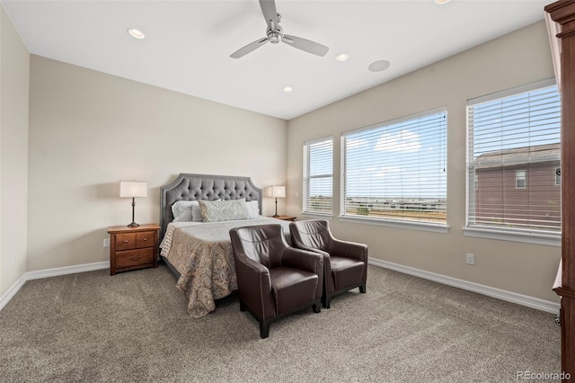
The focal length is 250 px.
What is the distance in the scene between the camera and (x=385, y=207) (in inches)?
157

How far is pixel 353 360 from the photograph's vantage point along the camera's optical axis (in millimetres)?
1767

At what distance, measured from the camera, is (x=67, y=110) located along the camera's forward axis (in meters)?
3.46

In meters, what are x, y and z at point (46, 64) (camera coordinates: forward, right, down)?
(3.30, -3.25, -1.71)

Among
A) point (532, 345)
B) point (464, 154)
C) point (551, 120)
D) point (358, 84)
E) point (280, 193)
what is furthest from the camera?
point (280, 193)

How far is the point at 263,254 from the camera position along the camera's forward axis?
2602mm

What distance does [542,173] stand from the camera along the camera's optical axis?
99.7 inches

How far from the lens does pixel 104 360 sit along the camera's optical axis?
1.74 m

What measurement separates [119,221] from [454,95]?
511 centimetres

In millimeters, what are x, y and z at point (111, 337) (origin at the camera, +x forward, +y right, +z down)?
(2014, -1441, 1198)

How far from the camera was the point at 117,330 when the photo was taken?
2117 millimetres

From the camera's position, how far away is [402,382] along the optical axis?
61.6 inches

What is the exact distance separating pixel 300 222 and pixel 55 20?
3.46 meters

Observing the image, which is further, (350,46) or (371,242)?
(371,242)

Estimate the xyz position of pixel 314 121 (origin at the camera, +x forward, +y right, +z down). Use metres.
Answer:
(5.22, 0.56, -1.48)

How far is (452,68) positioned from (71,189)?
5429mm

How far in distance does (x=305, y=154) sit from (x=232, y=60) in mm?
2628

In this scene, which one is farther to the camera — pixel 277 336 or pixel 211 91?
pixel 211 91

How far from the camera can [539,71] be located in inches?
98.9

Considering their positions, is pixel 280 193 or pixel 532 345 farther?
pixel 280 193

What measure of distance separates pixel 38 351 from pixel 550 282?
453 centimetres

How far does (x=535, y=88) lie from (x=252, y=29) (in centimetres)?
305

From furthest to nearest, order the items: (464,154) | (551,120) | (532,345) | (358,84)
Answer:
(358,84)
(464,154)
(551,120)
(532,345)
